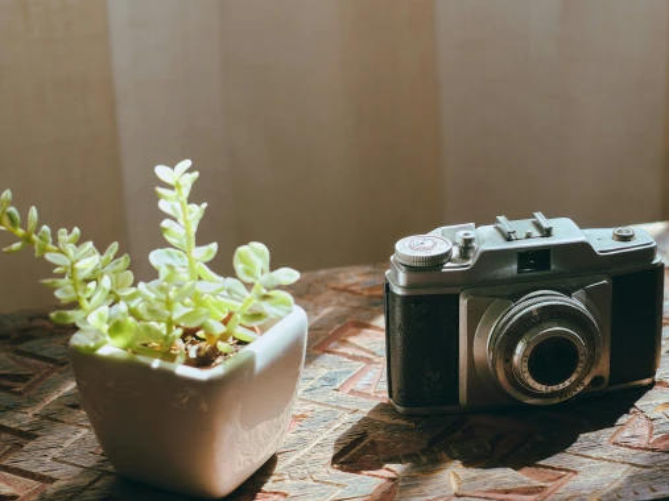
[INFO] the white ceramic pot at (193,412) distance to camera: 680 millimetres
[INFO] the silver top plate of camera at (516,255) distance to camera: 746 millimetres
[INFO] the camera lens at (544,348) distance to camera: 747 millimetres
